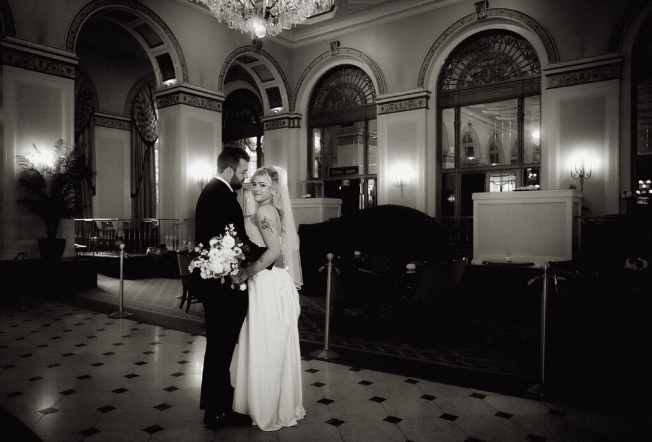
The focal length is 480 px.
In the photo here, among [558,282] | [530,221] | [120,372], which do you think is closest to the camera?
[120,372]

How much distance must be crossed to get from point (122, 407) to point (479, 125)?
10.4 meters

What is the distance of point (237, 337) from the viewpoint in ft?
10.5

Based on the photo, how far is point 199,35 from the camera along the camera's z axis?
12133 millimetres

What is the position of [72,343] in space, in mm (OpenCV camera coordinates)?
(-2924, 1412, 5547)

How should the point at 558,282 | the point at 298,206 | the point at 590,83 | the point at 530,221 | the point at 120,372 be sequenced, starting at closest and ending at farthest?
the point at 120,372, the point at 558,282, the point at 530,221, the point at 590,83, the point at 298,206

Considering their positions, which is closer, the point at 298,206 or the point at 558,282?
the point at 558,282

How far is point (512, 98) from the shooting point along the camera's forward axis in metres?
11.2

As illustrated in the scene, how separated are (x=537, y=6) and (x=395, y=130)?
413 centimetres

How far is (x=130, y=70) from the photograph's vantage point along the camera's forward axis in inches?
601

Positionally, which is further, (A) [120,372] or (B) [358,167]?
(B) [358,167]

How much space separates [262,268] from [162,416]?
1.41 metres

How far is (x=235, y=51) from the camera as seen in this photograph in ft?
42.4

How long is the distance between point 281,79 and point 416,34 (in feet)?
13.8

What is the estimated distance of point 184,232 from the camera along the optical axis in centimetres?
1191

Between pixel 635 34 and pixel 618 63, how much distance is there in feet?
2.00

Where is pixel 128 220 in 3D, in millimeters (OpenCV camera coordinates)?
(-4672, -15, 11383)

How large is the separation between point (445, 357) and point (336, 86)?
1047cm

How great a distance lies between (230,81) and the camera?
54.3ft

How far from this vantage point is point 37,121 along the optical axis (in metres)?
9.21

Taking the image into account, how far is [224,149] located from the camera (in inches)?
123

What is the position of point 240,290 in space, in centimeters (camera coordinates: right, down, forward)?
(-55, 45, 312)

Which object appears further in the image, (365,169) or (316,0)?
(365,169)
